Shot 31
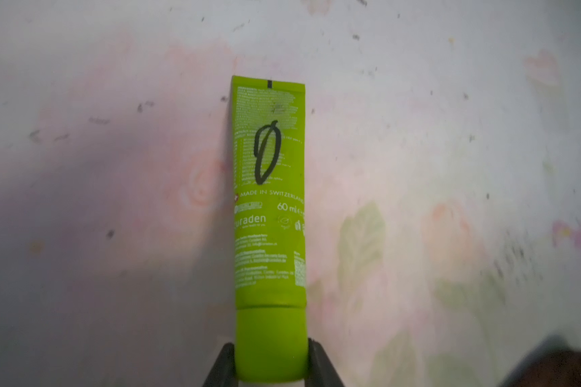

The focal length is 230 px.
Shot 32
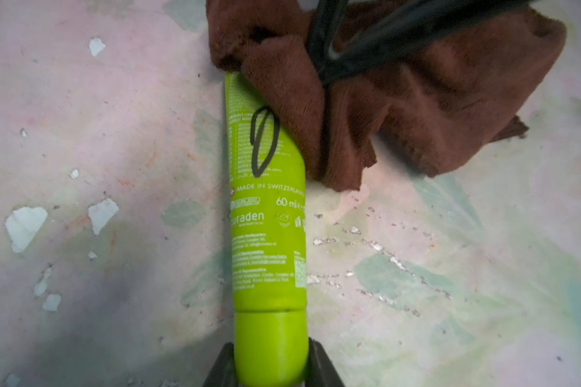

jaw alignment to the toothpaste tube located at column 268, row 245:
0.1 centimetres left / 3.9 centimetres up
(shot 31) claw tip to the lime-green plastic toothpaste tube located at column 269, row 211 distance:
5.1 centimetres
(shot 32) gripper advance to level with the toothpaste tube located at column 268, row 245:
0.9 centimetres
